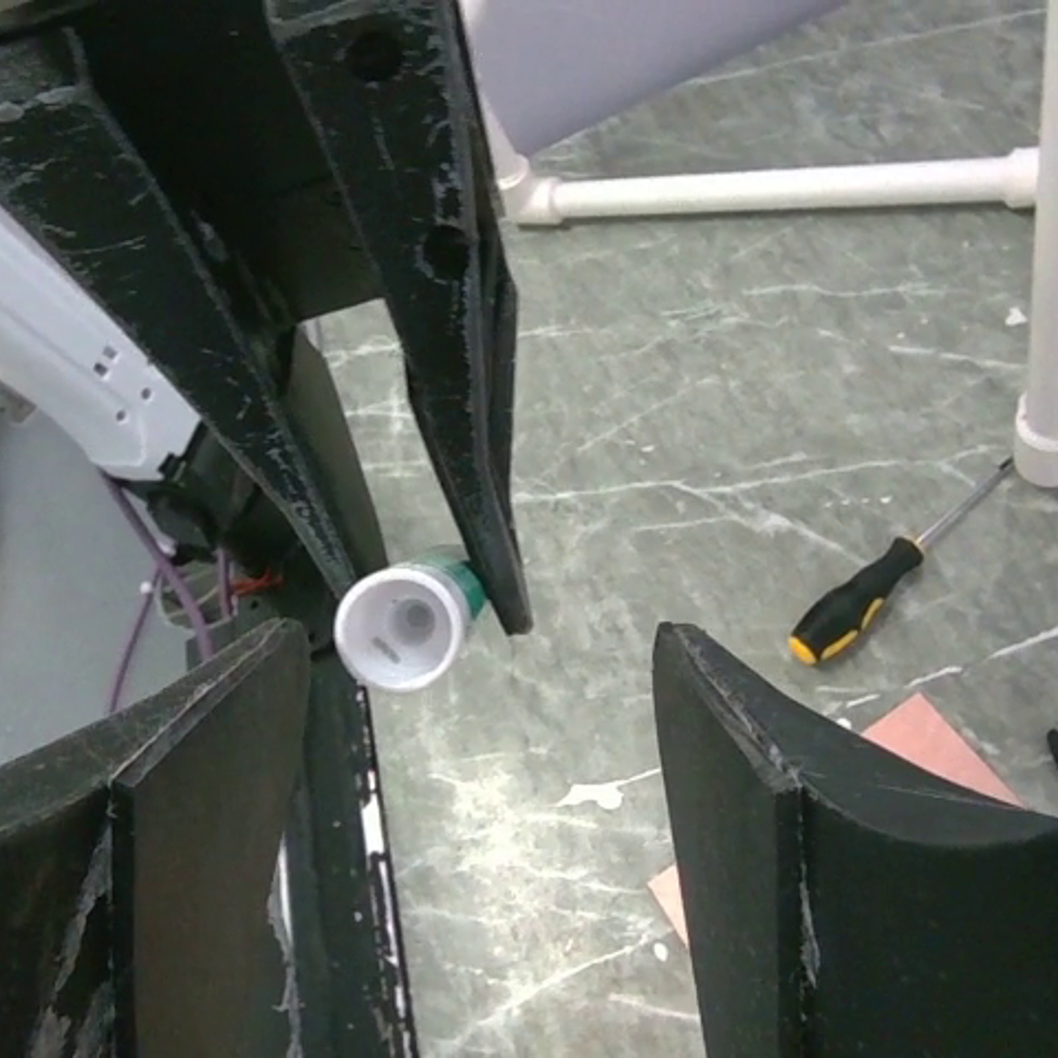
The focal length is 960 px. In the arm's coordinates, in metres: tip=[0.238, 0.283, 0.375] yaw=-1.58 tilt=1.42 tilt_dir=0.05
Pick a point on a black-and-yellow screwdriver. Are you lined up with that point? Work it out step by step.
Black-and-yellow screwdriver: at (867, 596)
Spot straight below the gripper: (480, 644)
Offset right in the image ≈ 0.063 m
Offset up in the image ≈ 0.159 m
Image right, in the arm's axes = (cos(yaw), sin(yaw)) = (cos(-1.58), sin(-1.58)) = (-0.009, -1.000)
Image up, in the arm's axes = (-sin(yaw), cos(yaw)) = (1.000, -0.009)
Move = offset right × image right + offset up × image up = 0.063 × (-0.009, -1.000) + 0.159 × (1.000, -0.009) = (0.158, -0.064) m
Goal = tip + move = (0.238, 0.283) + (0.158, -0.064) = (0.396, 0.219) m
Length of the move = √(0.158² + (-0.064)²) = 0.170 m
Lined up (within 0.02 m)? 0.170 ≥ 0.02, so no
